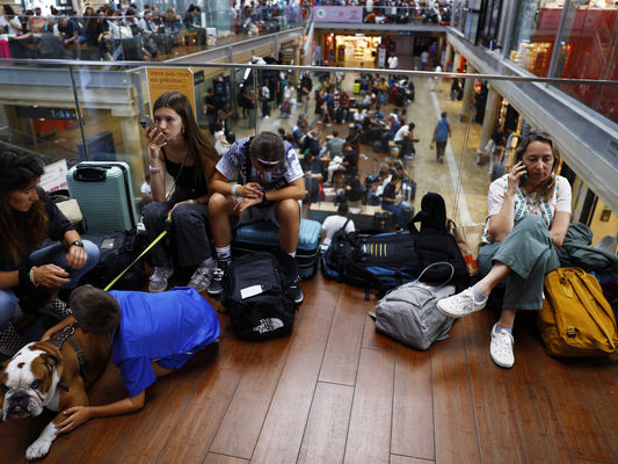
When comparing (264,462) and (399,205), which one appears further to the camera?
(399,205)

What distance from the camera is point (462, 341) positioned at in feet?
8.64

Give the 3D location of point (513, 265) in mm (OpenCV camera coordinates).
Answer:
(1107, 180, 2397)

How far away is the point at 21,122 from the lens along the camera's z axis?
7.67 metres

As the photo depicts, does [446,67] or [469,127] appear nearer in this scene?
[469,127]

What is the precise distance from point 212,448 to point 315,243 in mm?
1503

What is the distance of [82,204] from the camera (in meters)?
3.10

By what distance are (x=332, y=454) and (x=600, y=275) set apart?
2004 millimetres

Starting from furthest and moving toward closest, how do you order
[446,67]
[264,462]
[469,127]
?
[446,67] → [469,127] → [264,462]

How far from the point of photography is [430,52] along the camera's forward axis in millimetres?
32576

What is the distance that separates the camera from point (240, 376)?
92.1 inches

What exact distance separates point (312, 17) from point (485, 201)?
92.6 ft

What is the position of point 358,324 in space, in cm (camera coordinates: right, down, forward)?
(31, 58, 275)

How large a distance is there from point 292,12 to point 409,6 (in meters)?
9.26

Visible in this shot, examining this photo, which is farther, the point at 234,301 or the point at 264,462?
the point at 234,301

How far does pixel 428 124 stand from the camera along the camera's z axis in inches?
149

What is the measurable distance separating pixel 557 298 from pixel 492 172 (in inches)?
57.9

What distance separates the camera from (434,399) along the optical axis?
223cm

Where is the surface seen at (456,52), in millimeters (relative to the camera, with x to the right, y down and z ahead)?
(8028, -9772, 24060)

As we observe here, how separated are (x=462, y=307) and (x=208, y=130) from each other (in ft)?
7.74

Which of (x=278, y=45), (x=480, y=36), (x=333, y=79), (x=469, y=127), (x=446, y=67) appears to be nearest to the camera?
(x=469, y=127)

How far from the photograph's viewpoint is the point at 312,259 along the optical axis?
123 inches

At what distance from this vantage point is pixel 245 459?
1898mm
